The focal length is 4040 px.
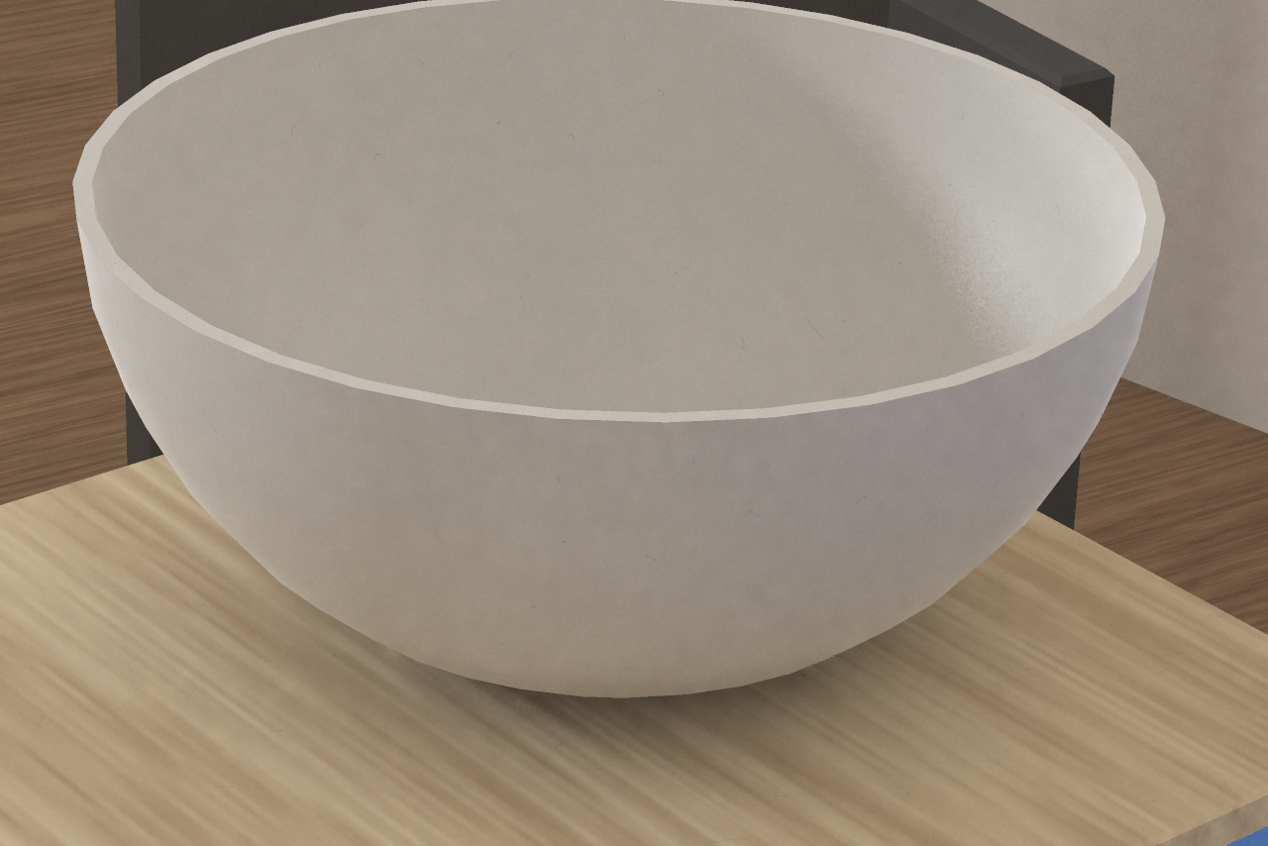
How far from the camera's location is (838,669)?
0.650m

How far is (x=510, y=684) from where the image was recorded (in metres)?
0.623

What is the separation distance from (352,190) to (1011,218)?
0.115 m

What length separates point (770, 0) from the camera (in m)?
2.673

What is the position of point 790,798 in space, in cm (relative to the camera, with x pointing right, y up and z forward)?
(2.4, -5.7, 61.4)

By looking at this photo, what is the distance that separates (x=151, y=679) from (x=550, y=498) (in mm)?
99

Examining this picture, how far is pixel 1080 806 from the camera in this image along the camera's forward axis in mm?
615

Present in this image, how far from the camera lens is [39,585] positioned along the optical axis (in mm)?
666

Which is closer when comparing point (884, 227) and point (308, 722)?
point (308, 722)

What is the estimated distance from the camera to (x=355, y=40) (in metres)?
0.703

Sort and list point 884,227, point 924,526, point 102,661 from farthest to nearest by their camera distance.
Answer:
point 884,227
point 102,661
point 924,526

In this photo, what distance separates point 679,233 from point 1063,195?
78 millimetres

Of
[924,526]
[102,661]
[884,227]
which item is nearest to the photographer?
[924,526]

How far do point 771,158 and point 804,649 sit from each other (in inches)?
5.22

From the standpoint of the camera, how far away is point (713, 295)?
718mm

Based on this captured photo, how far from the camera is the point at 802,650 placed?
612 millimetres

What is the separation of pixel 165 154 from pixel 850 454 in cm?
15.4

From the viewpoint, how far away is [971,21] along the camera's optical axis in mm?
2305

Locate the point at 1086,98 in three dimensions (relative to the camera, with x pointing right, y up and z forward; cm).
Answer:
(25.1, 18.0, 224.2)

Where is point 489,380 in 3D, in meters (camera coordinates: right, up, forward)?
(-0.025, 0.007, 0.711)

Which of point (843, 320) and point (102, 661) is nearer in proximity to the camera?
point (102, 661)

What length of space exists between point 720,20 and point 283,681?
0.497 ft

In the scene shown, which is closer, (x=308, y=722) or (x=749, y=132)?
(x=308, y=722)
